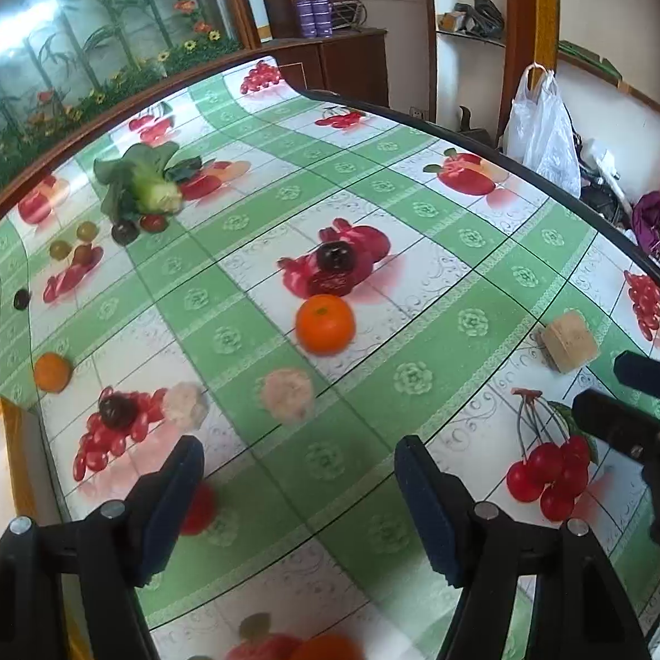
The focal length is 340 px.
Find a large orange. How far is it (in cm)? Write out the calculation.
Pixel: (325, 323)
Opposite edges: (294, 325), (356, 325)
Span in pixels = 356 − 294 = 62 px
True span ≈ 3.5 cm
Depth = focal length × true span ÷ span in pixels = 340 × 3.5 ÷ 62 = 19.2 cm
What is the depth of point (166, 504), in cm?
8.0
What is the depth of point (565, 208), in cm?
23.5
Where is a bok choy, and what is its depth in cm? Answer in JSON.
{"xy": [141, 185], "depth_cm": 29.4}
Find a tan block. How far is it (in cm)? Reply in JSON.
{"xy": [568, 338], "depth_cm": 15.1}
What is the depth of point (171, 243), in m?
0.290
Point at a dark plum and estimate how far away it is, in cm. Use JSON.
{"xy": [336, 255], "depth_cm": 22.0}
